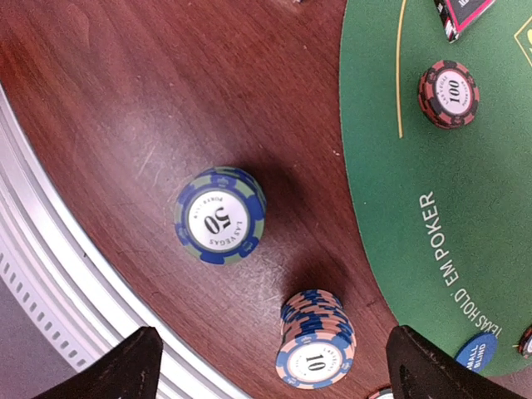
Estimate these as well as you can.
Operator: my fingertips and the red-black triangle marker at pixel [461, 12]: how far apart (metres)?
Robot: 0.216
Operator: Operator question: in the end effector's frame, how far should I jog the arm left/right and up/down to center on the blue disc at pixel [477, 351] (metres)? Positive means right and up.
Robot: 0.173, -0.099
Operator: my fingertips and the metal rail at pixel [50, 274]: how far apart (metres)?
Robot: 0.194
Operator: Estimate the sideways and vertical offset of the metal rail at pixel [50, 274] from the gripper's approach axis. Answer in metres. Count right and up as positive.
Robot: -0.177, -0.038
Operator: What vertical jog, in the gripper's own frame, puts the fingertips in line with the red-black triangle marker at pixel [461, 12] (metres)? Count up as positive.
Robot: 0.147
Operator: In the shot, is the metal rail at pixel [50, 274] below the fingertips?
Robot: no
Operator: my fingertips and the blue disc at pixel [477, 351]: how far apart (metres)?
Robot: 0.204
